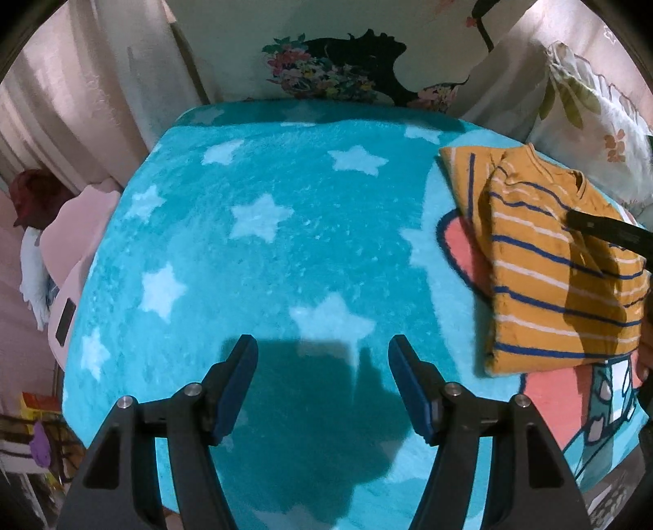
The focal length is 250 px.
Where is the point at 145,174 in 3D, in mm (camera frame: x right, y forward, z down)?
(-225, 241, -123)

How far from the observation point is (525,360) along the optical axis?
0.127 meters

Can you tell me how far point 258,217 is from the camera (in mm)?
210

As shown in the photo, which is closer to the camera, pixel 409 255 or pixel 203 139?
pixel 409 255

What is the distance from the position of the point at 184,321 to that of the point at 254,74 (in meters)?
0.273

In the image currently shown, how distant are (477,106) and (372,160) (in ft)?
0.822

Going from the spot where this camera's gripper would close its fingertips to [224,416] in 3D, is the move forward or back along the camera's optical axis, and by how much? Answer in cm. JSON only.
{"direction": "back", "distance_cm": 6.2}

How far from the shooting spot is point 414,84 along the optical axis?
0.215 m

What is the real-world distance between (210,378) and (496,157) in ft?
1.061

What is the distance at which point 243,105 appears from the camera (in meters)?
0.279

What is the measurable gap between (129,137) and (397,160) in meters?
0.421

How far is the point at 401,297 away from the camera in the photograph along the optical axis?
0.180 metres

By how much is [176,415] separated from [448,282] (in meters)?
0.194

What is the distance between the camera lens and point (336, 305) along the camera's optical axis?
0.180m

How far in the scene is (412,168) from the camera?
0.739 ft

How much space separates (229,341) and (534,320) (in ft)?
0.758

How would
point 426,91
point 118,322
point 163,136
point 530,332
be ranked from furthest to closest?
point 163,136
point 426,91
point 118,322
point 530,332

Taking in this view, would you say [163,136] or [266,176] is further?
[163,136]

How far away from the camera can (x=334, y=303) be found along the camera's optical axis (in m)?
0.180

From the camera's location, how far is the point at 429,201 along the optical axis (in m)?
0.210

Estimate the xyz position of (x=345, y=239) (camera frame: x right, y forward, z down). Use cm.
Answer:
(1.8, 19.9, -2.5)

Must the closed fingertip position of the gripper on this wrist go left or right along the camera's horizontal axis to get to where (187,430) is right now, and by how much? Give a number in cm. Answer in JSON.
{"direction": "left", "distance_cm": 3.8}

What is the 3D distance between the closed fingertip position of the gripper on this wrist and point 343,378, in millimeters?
51

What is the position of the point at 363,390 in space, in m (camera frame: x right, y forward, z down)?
(0.027, 0.157, 0.081)

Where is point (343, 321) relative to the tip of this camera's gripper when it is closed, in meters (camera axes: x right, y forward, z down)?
(0.015, 0.045, 0.000)

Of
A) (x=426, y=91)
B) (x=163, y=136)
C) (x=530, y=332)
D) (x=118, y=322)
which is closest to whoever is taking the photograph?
(x=530, y=332)

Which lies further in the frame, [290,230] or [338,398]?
[290,230]
